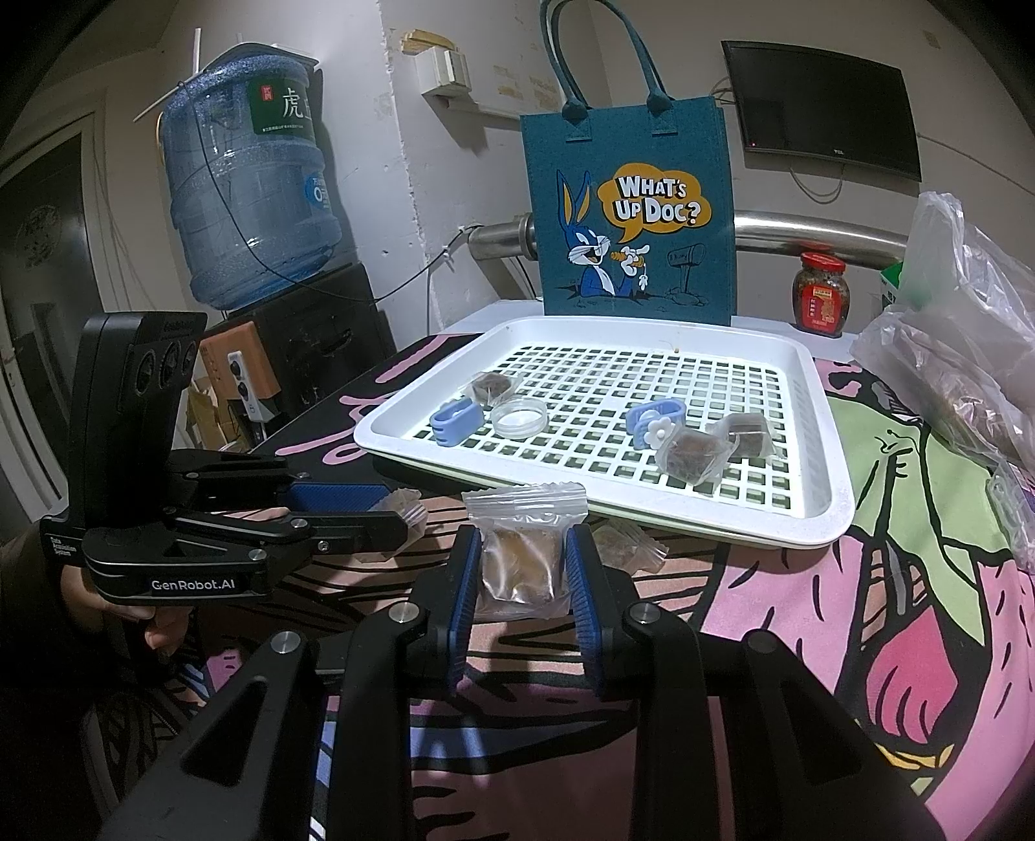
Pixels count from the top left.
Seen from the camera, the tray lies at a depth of 349 mm.
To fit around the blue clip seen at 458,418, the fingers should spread 38 mm.
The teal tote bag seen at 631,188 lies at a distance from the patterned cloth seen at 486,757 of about 536 mm.
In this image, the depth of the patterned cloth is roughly 113 mm.
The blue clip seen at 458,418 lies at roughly 273 mm from the camera.
